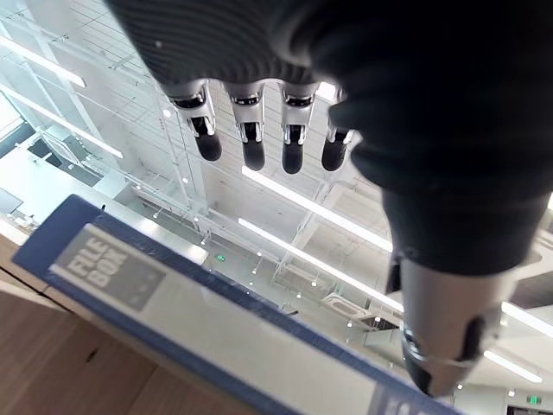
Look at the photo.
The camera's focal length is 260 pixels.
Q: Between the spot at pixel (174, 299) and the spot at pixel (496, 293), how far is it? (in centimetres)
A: 13.9 centimeters.
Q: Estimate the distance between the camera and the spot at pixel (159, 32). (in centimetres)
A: 6.0 centimeters.
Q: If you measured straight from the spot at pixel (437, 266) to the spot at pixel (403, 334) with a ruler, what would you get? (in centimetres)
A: 4.6 centimeters.
